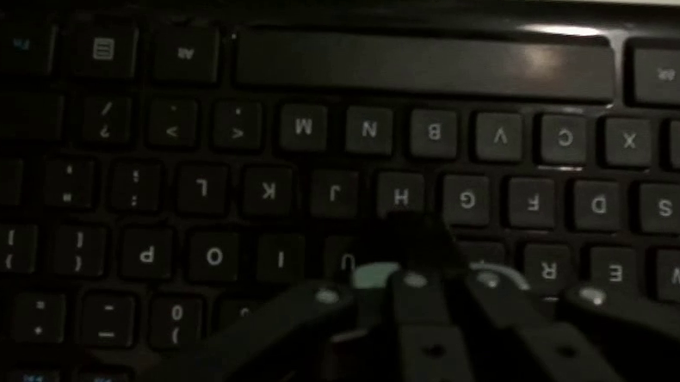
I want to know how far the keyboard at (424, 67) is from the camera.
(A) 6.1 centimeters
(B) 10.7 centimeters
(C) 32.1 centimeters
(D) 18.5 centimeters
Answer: (D)
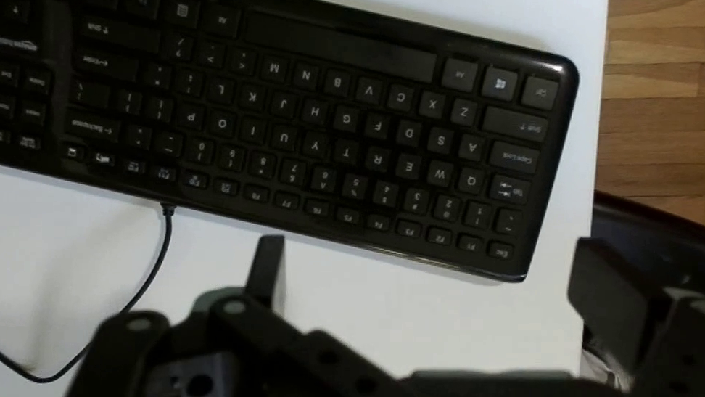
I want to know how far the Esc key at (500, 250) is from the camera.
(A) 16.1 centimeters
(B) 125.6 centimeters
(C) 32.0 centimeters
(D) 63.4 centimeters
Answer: (C)
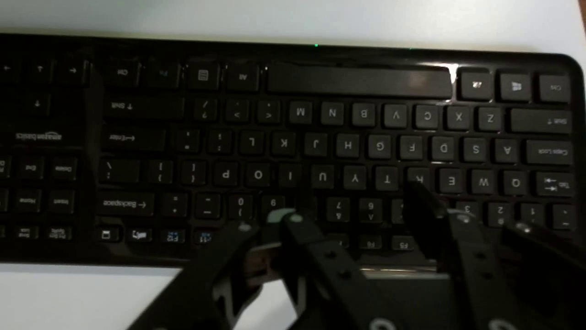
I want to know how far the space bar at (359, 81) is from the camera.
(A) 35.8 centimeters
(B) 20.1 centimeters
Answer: (B)
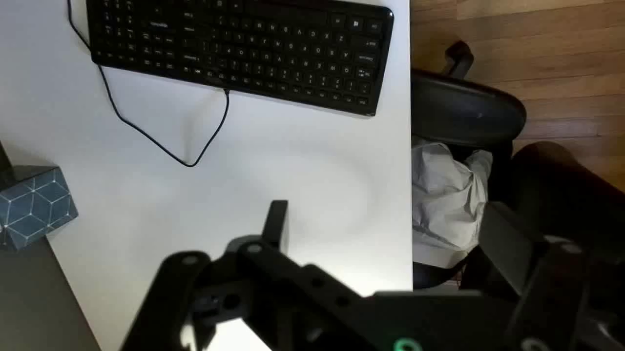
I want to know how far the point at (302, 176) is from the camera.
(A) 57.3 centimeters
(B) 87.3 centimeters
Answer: (A)
